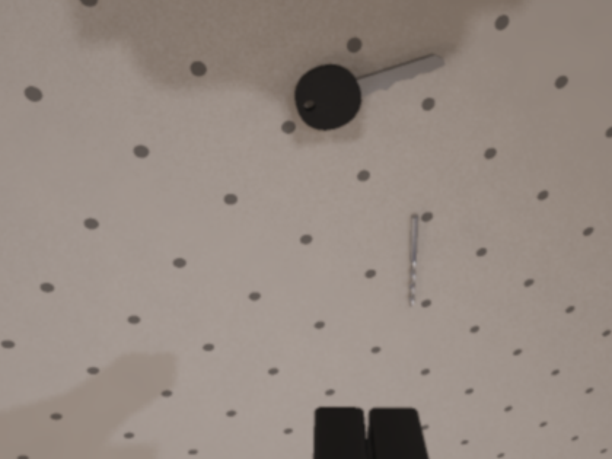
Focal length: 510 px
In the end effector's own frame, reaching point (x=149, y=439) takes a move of 9.8 cm to the left, 11.8 cm down and 11.8 cm forward.
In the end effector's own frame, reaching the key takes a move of 0.0 cm to the left, 6.2 cm up and 8.6 cm forward.
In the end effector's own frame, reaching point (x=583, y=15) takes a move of 8.1 cm to the right, 8.6 cm up and 9.8 cm forward.
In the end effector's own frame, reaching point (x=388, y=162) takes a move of 1.6 cm to the right, 3.3 cm up and 10.0 cm forward.
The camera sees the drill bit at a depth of 21.7 cm.
